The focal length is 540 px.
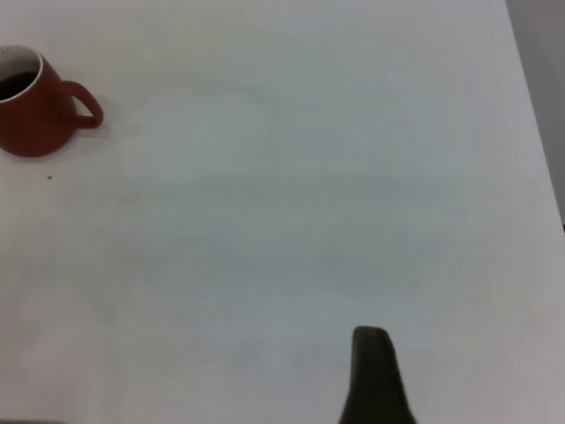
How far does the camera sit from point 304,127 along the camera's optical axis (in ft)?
1.972

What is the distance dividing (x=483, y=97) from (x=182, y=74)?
351 millimetres

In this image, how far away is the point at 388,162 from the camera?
576mm

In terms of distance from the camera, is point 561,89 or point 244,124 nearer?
point 244,124

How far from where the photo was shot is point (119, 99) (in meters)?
0.625

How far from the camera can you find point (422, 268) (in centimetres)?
51.5

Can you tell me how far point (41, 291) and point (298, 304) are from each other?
0.241 meters

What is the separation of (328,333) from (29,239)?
0.307 metres

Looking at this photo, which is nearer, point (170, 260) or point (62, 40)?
point (170, 260)

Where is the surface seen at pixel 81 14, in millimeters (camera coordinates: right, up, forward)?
(-252, 260, 697)

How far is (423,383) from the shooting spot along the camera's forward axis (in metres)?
0.462

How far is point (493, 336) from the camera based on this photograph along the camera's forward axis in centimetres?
48.2

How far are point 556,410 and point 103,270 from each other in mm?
419

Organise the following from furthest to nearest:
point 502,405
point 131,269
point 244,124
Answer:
point 244,124, point 131,269, point 502,405

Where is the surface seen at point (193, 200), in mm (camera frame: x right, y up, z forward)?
(-87, 17, 556)

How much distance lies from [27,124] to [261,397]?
1.141 feet

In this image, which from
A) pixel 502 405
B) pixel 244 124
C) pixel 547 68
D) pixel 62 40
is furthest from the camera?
pixel 547 68

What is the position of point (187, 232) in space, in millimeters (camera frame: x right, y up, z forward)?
(-90, -16, 537)

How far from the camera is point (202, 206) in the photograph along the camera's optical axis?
553 mm

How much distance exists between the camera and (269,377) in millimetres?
466

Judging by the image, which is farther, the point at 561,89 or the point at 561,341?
the point at 561,89

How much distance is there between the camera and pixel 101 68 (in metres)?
0.649

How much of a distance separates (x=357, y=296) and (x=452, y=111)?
0.253 m
